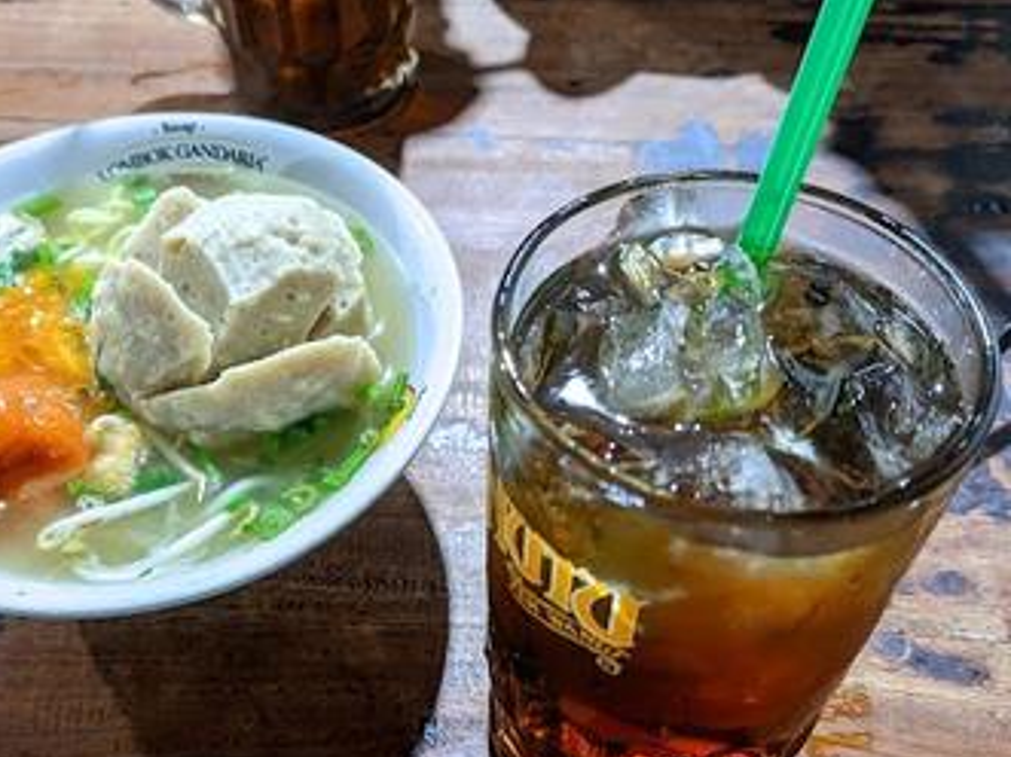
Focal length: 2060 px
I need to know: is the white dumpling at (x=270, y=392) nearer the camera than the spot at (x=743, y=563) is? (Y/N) N
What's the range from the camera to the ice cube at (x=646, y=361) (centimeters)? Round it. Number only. 41
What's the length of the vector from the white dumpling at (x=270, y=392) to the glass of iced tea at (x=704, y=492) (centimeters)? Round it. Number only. 14
